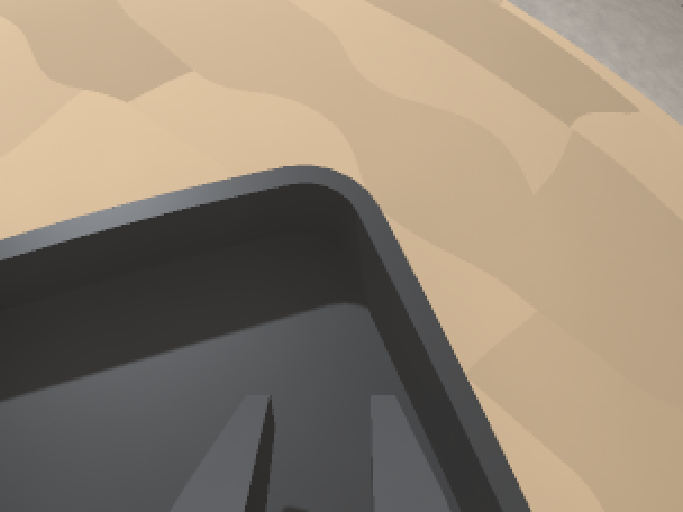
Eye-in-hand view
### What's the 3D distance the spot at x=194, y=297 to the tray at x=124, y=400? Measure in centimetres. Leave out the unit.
4

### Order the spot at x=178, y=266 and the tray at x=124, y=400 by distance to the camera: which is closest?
tray at x=124, y=400

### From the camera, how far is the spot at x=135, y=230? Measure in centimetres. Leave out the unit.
16

